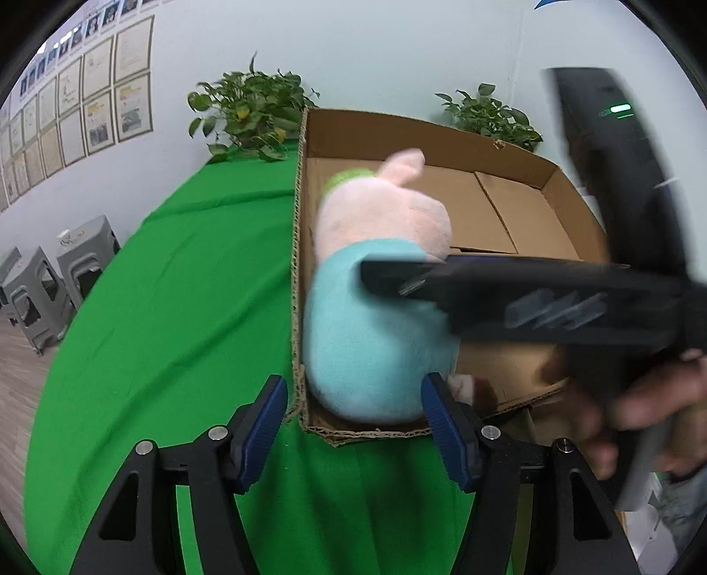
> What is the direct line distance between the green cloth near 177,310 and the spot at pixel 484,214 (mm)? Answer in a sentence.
Taking depth into account, the green cloth near 177,310 and the spot at pixel 484,214 are 393 millimetres apart.
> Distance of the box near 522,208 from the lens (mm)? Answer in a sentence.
In camera coordinates, the box near 522,208 has a depth of 349 millimetres.
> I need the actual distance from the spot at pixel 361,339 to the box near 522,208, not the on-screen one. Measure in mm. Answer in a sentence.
A string stretched from the spot at pixel 361,339 to the box near 522,208 would measure 379 millimetres.
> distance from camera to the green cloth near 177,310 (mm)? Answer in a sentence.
From where the picture was taken, the green cloth near 177,310 is about 249 millimetres away.
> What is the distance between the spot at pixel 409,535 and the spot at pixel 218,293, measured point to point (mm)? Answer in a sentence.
The straight-line distance between the spot at pixel 409,535 and the spot at pixel 218,293 is 286 millimetres.
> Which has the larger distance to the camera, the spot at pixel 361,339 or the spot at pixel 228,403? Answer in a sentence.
When the spot at pixel 361,339 and the spot at pixel 228,403 are compared by camera distance, the farther is the spot at pixel 228,403.
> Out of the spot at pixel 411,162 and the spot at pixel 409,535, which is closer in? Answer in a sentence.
In the depth comparison of the spot at pixel 411,162 and the spot at pixel 409,535, the closer one is the spot at pixel 409,535.
